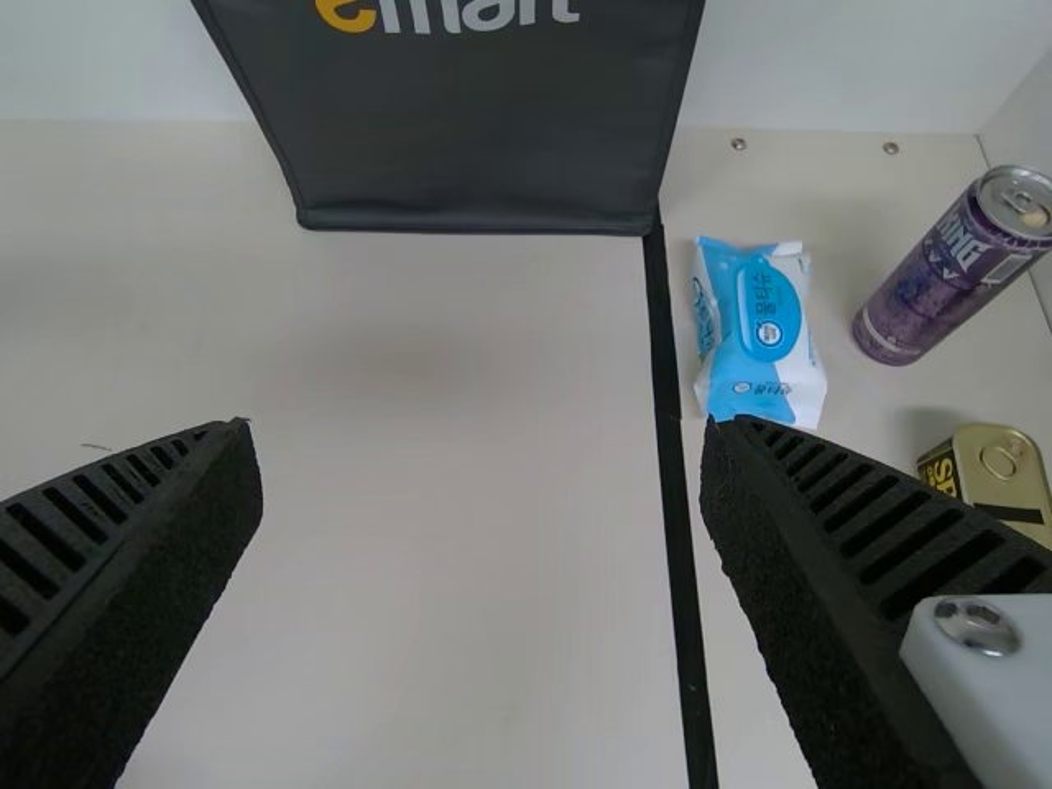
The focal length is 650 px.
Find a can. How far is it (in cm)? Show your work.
Pixel: (945, 288)
Edges: (929, 231), (987, 302)
Size in the image = sqrt((987 - 929)**2 + (302 - 231)**2) = 92 px
Actual size ~ 5.8 cm
Distance from the camera = focal length * actual size / size in the image = 650 * 5.8 / 92 = 41.0 cm
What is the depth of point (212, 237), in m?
0.533
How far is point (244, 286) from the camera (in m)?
0.514
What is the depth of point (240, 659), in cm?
39.7
